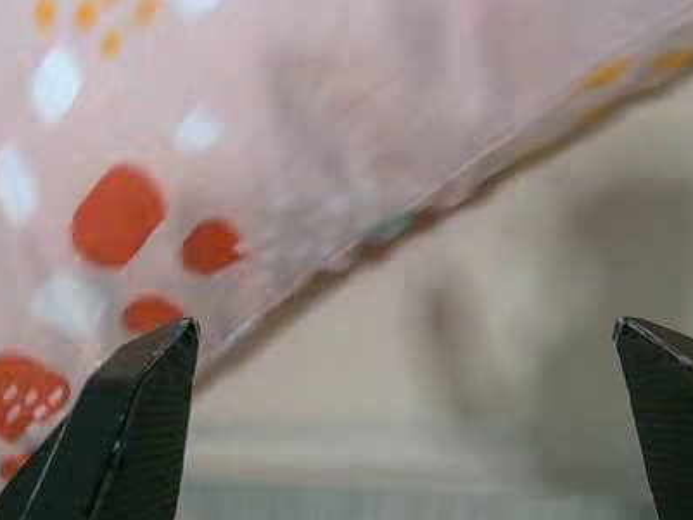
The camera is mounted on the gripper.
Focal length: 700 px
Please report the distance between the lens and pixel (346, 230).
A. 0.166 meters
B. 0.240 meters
B
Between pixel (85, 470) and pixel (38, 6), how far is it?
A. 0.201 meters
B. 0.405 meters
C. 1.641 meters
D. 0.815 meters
A
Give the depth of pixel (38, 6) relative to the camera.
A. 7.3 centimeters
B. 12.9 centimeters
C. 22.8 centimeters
C
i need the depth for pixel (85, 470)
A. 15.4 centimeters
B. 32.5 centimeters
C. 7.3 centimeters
C
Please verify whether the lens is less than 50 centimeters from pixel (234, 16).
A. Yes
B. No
A
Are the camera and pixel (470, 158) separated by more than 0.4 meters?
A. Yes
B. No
B
